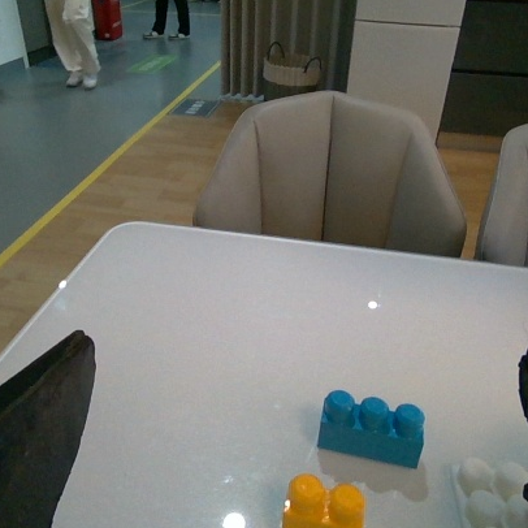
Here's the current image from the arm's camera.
What side-to-side motion aligns the claw with the yellow block seen at (323, 511) in centimeters? Answer in a sentence.
=> The side-to-side move that centers the gripper on the yellow block seen at (323, 511) is 4.2 centimeters to the right.
The blue brick seen at (371, 427) sits on which side of the fingers, left or right? Answer in a sentence.
=> In this image, the blue brick seen at (371, 427) sits on the gripper's right.
remaining fingertip advance to the blue brick seen at (371, 427) in centimeters? Answer in a sentence.
=> The forward offset of the blue brick seen at (371, 427) from the gripper's fingertips along the tool axis is 24.3 centimeters.
